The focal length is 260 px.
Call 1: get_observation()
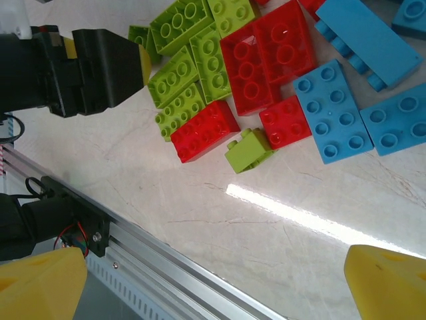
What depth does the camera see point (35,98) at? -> 20.0 centimeters.
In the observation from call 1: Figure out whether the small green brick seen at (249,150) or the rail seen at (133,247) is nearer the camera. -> The small green brick.
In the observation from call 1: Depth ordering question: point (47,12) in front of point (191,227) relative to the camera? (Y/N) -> N.
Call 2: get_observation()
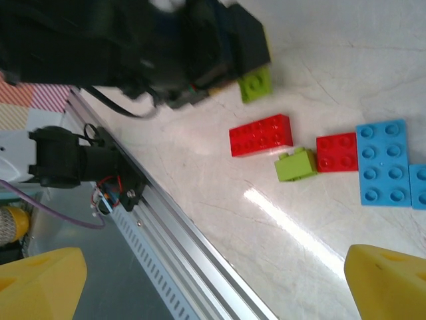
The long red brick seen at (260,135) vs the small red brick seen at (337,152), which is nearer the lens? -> The small red brick.
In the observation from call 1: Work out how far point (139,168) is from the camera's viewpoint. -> 32.3 centimeters.
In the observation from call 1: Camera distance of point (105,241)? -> 38.0 centimeters.
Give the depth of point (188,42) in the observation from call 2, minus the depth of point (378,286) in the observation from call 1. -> 10.1 centimeters.
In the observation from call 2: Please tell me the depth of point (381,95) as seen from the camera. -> 21.3 centimeters.
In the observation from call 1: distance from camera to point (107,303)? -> 40.9 centimeters.
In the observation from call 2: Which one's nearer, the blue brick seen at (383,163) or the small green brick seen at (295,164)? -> The blue brick.
